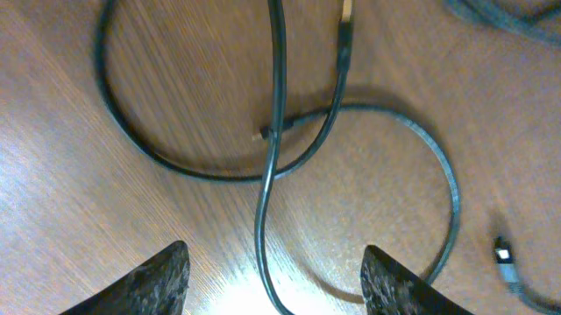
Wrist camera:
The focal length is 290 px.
> Let me know the depth of the point at (330, 299). In m, please. A rough figure will do. Digits only.
0.23
> Depth to the point at (239, 101), please. In m, please. A rough figure will do. Digits only.
0.18
> What's the z-distance of the point at (228, 113) from the camera, in m? A rough figure will do. Digits only.
0.19
> please estimate depth for the point at (147, 73)
In m, please. A rough figure will do. Digits only.
0.18
> Does the point at (524, 257) fall at a range of less than 0.51 metres from the camera? True or false?
True
> Depth estimate for the point at (377, 23), please. In m, please. A rough figure will do. Digits only.
0.17
